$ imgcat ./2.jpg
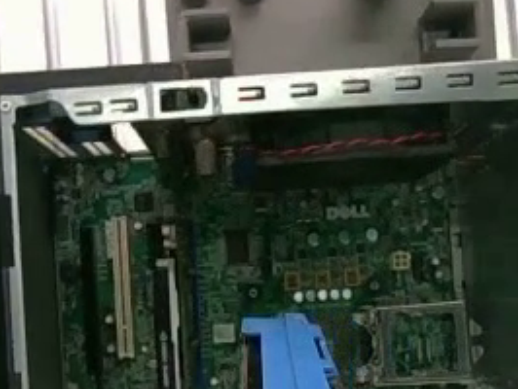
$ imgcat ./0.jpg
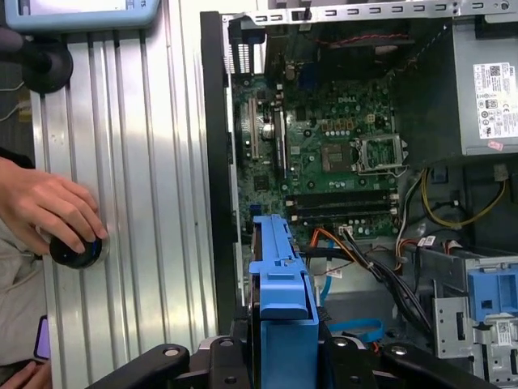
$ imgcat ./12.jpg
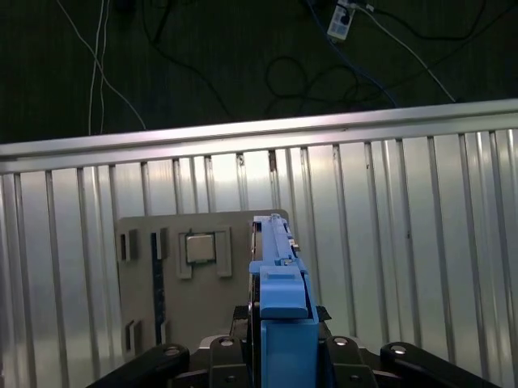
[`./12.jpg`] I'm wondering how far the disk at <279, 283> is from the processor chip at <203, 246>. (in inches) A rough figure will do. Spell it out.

Eleven inches.

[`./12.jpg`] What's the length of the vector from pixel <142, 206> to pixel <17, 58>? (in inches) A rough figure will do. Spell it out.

Fifty-one inches.

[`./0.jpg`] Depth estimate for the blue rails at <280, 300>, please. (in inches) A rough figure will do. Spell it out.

Five inches.

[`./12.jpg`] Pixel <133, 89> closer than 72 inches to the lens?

Yep.

